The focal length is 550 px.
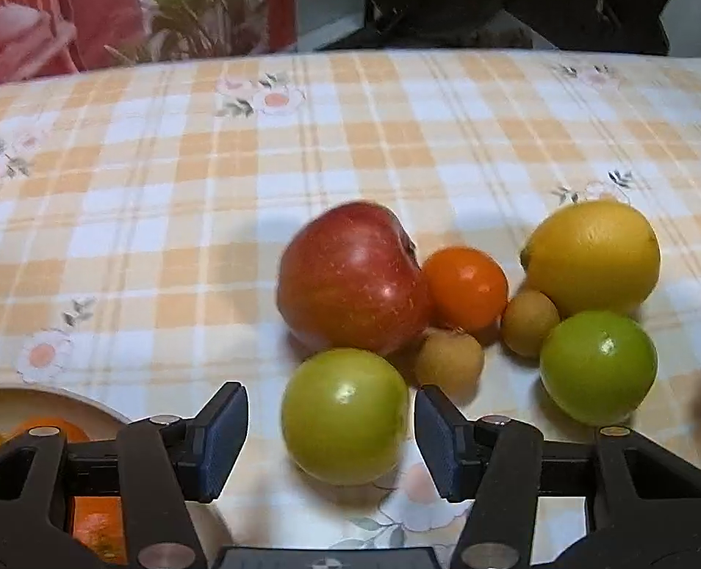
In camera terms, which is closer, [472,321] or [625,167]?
[472,321]

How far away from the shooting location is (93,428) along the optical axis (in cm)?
18.0

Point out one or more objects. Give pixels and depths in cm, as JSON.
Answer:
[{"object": "red apple", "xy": [352, 276], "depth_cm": 19.5}, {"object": "green round fruit", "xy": [344, 415], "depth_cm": 16.9}, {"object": "mandarin", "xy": [466, 287], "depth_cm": 22.4}, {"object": "pale plate", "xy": [47, 395], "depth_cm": 18.1}]

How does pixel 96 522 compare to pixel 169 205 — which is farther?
pixel 169 205

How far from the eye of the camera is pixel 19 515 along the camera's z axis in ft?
0.203

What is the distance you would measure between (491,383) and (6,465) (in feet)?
0.623

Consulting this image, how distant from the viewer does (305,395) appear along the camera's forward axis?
6.90 inches

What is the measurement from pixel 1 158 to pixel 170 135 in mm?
127

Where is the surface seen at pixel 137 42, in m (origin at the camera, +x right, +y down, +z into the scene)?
(-0.295, -0.337, 0.671)

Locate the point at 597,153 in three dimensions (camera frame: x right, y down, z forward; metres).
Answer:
(0.166, -0.087, 0.335)

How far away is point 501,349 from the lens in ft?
0.777

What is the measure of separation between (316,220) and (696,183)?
0.279 meters

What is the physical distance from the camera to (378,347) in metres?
0.202

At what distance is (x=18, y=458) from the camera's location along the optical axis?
0.270 ft

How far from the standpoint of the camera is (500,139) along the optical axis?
0.338m

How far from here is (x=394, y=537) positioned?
0.602 ft

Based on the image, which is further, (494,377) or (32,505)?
(494,377)

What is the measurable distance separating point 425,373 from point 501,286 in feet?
0.165
